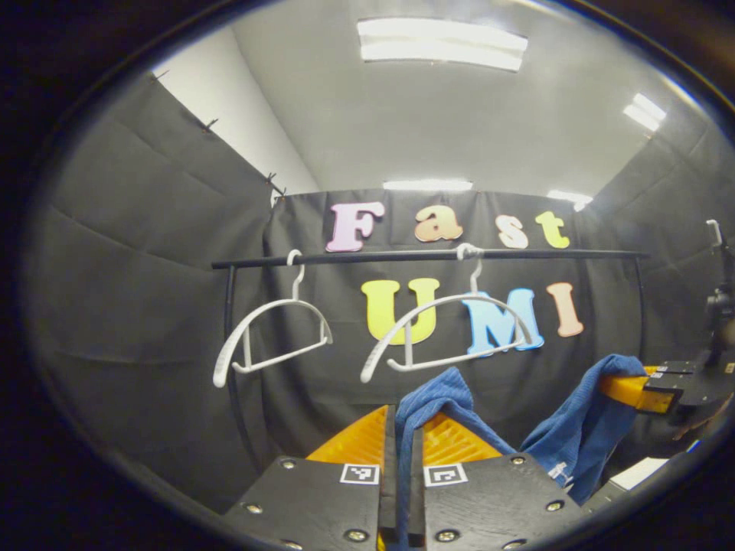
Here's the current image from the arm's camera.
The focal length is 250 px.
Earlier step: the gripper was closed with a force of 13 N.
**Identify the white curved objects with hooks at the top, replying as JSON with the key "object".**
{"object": "clothes hangers"}

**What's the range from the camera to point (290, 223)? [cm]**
About 125.4 cm

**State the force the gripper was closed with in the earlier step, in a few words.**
13 N

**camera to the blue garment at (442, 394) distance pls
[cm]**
About 12.0 cm

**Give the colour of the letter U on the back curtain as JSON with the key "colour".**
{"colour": "yellow"}

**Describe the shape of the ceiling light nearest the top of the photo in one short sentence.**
It is a long rectangle.

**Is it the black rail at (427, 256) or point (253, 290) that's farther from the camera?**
Point (253, 290)

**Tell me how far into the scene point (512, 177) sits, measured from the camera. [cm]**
About 240.9 cm

